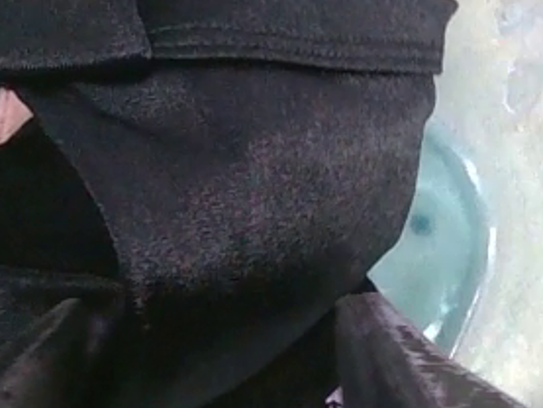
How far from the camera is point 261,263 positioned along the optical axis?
13.8cm

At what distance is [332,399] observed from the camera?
0.578 ft

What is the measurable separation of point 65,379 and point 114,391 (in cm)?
1.4

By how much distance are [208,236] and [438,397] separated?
4.5cm

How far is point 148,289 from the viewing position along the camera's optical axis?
0.124 m

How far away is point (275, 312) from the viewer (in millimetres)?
146

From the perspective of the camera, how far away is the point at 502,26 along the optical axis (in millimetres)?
277

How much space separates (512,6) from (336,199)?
0.534 ft

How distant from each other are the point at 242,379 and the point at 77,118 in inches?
2.23

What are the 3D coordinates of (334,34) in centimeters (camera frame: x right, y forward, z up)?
(1.1, 15.0, 3.0)

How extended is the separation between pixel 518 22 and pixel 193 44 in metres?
0.176

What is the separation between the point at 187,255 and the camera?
127mm

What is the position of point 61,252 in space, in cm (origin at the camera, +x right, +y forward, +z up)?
(-4.2, 16.9, -0.9)

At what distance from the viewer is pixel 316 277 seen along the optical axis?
0.490 ft

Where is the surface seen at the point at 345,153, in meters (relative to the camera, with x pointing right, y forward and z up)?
(0.013, 0.148, 0.009)

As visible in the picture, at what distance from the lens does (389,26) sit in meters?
0.159

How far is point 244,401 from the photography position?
167 mm
